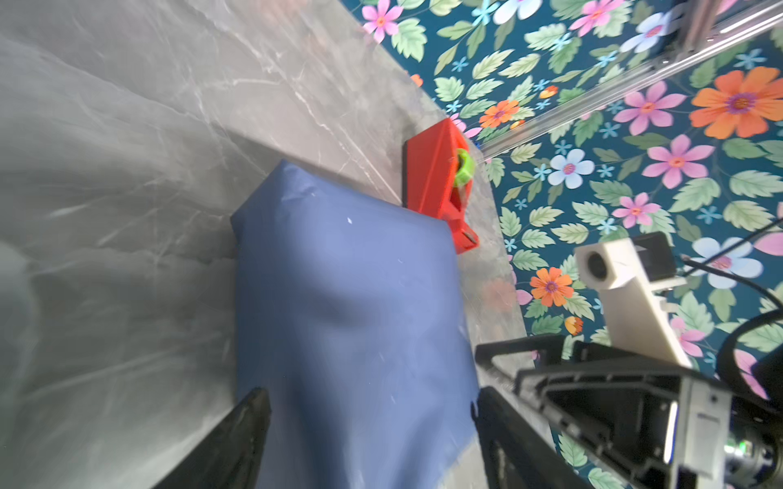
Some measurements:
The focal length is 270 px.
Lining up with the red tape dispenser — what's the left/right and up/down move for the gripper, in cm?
7.7 centimeters right, then 2.9 centimeters up

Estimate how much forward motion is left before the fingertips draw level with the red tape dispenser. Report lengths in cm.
Approximately 26.0 centimeters

